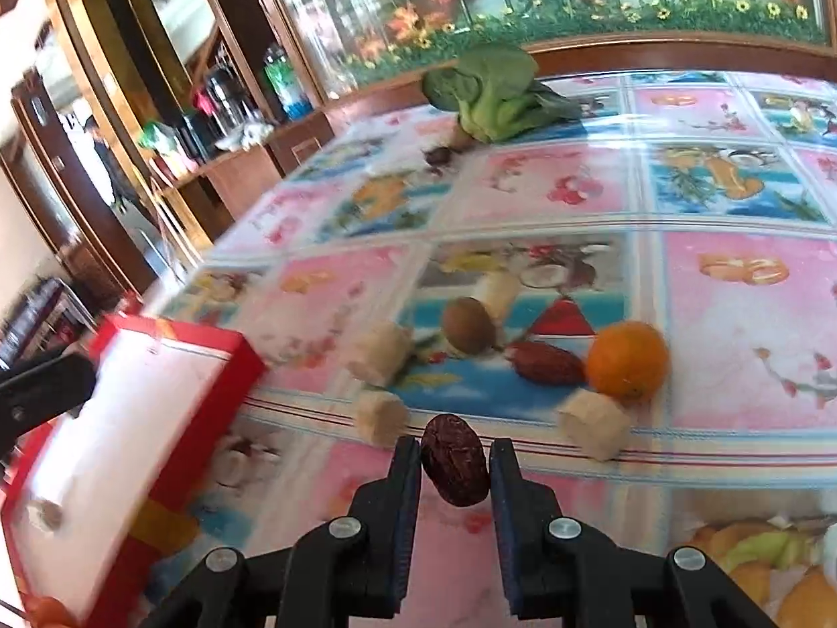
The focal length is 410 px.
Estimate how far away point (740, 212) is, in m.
0.20
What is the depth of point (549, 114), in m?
0.34
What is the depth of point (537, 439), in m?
0.15
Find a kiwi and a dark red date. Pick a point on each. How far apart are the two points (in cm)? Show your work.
Kiwi: pixel (468, 325), depth ≈ 17.8 cm
Dark red date: pixel (455, 459), depth ≈ 11.3 cm
Gap in the image plane ≈ 4.0 cm
Depth gap = 17.8 − 11.3 = 6.5 cm
Total distance = √(gap in the image plane² + depth gap²) = √(4.0² + 6.5²) = 7.6 cm
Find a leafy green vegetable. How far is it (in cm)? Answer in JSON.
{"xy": [493, 89], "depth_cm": 32.9}
